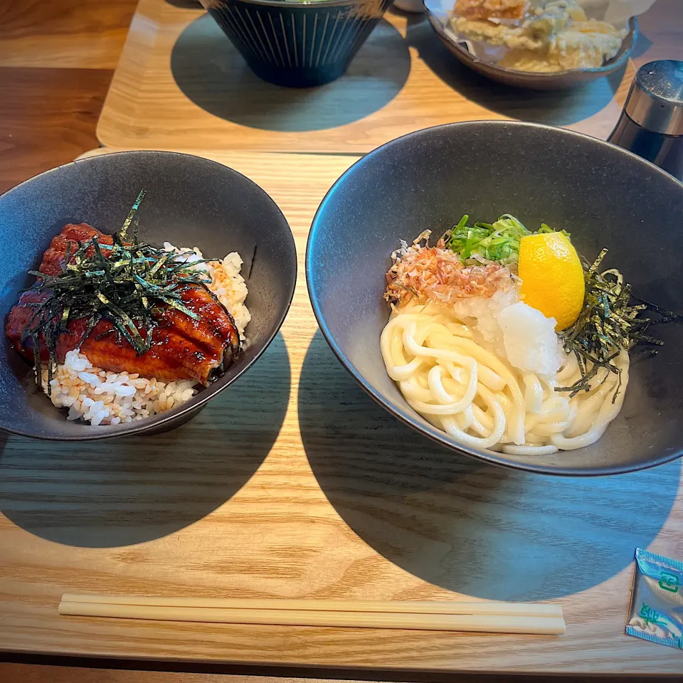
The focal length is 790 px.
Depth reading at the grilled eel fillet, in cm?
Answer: Approx. 38.4 cm.
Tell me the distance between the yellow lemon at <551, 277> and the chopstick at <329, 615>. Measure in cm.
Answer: Approx. 19.2 cm.
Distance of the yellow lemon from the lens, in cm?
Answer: Approx. 39.0 cm.
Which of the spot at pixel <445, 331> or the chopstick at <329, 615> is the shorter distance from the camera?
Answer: The chopstick at <329, 615>.
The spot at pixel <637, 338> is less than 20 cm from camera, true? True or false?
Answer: False.
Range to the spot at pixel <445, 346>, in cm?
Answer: Approx. 40.1 cm.
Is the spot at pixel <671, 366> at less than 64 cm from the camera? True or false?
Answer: True.
